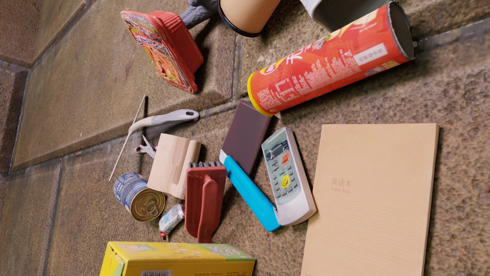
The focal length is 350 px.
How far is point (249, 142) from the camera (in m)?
0.575
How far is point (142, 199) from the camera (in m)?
0.723
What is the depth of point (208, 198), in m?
0.538
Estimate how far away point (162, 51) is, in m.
0.686
